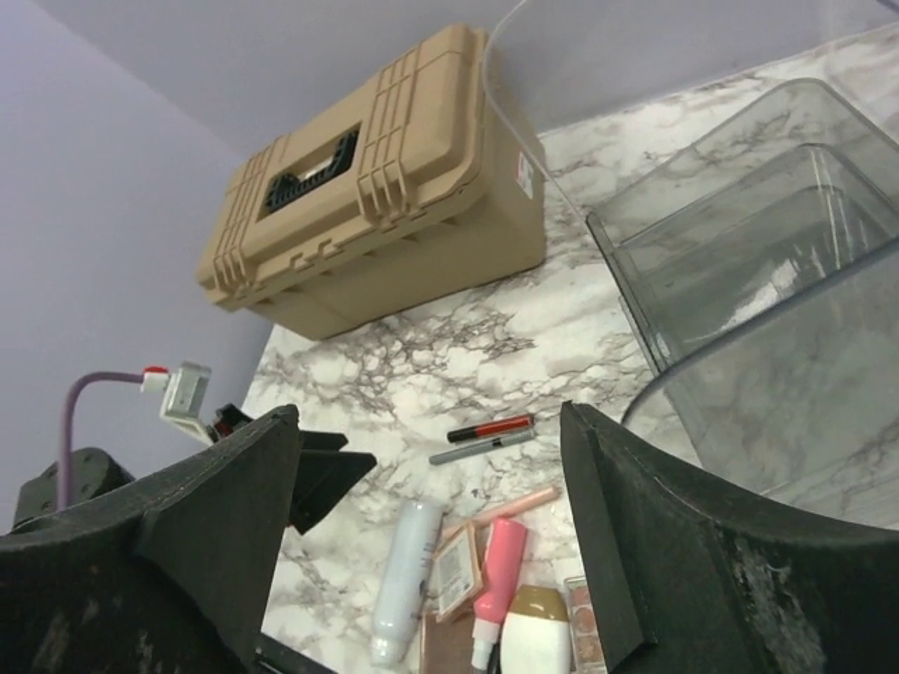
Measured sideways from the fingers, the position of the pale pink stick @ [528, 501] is 7.8 cm to the right.
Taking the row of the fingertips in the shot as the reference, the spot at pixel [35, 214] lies above it.
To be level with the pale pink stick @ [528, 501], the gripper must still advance 14.0 cm.
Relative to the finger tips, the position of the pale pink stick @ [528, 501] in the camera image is lower.
